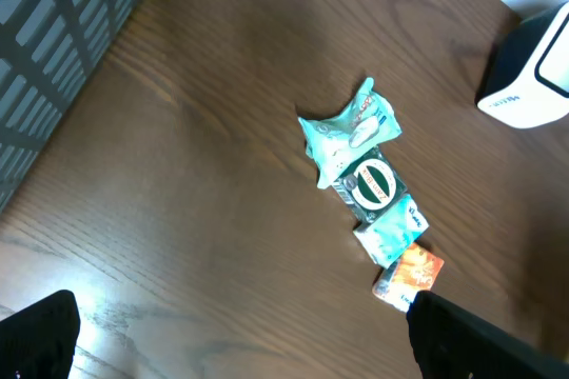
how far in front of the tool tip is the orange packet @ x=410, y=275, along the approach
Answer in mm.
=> 231 millimeters.
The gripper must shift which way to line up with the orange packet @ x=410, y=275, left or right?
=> Right.
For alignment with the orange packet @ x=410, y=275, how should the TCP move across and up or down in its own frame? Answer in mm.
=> Right by 191 millimeters, then down by 182 millimeters.
